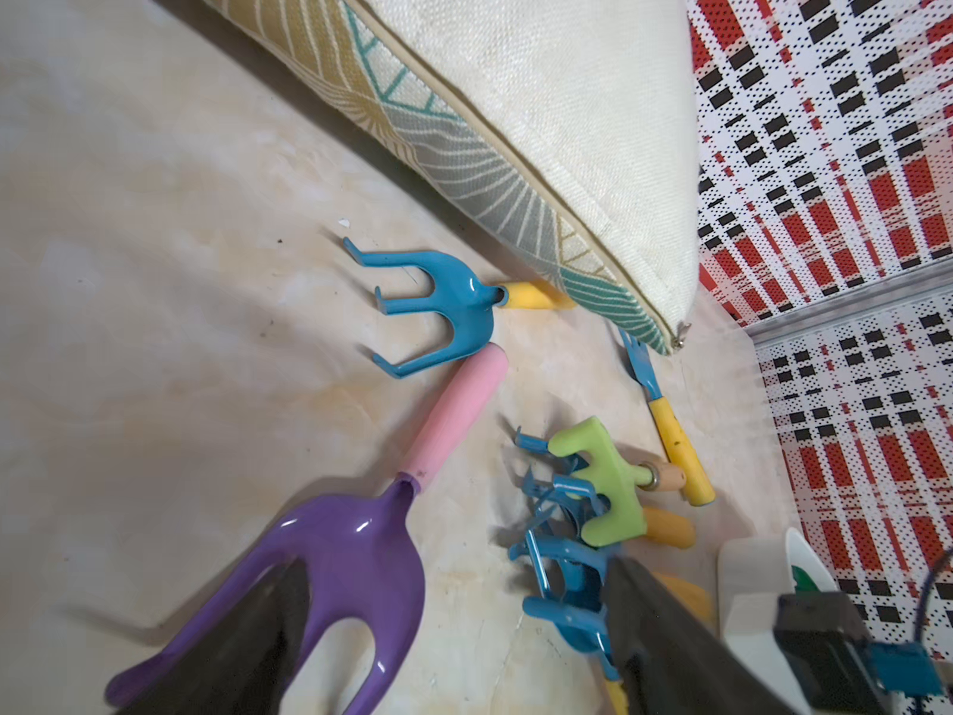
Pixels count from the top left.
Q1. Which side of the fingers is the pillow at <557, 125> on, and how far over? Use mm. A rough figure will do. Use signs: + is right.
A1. 45

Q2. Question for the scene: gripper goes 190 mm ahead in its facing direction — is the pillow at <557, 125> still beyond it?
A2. no

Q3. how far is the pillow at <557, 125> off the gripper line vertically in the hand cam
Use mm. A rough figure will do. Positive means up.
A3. 92

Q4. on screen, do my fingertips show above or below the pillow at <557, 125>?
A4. below

